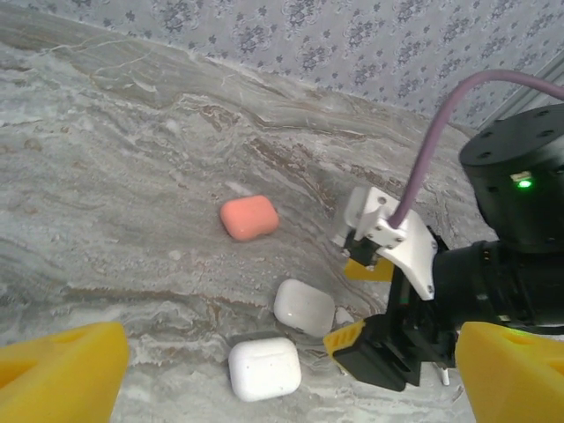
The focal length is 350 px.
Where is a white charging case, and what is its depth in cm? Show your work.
Location: (265, 370)
Endpoints: (230, 374), (299, 363)
Size in pixels = sqrt((299 - 230)^2 + (374 - 363)^2) = 70 px
Physical size ≈ 5.8 cm
Distance from the camera = focal length * physical size / size in pixels = 350 * 5.8 / 70 = 29.0 cm
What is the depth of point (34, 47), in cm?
38.8
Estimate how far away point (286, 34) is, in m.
0.550
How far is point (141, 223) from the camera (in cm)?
32.0
